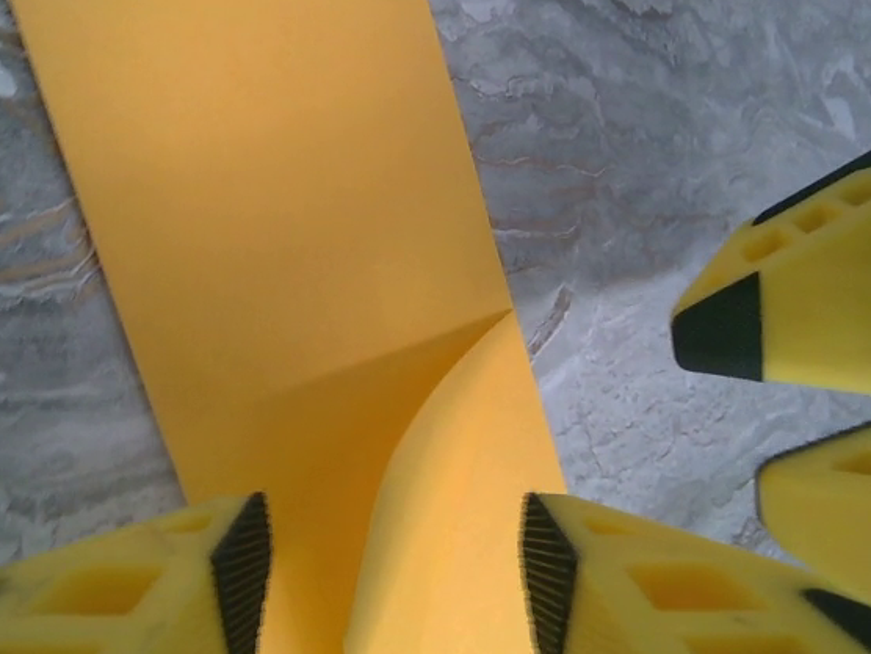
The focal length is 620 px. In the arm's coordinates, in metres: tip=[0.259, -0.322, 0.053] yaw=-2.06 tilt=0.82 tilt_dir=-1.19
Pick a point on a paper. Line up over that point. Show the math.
Paper: at (245, 83)
Going straight down, the gripper lands at: (288, 493)
Gap right in the image: about -0.013 m
Gap up in the image: about 0.084 m
Image right, in the arm's axes = (cos(yaw), sin(yaw)) = (cos(-2.06), sin(-2.06)) = (-0.470, -0.883)
Image up, in the arm's axes = (-sin(yaw), cos(yaw)) = (0.883, -0.470)
Move = gap right * image right + gap up * image up = -0.013 * (-0.470, -0.883) + 0.084 * (0.883, -0.470) = (0.080, -0.028) m
Goal = tip + move = (0.259, -0.322) + (0.080, -0.028) = (0.339, -0.350) m
Distance to move = sqrt(0.080^2 + (-0.028)^2) = 0.085 m
Lined up before the move (within 0.02 m)? 0.085 >= 0.02, so no
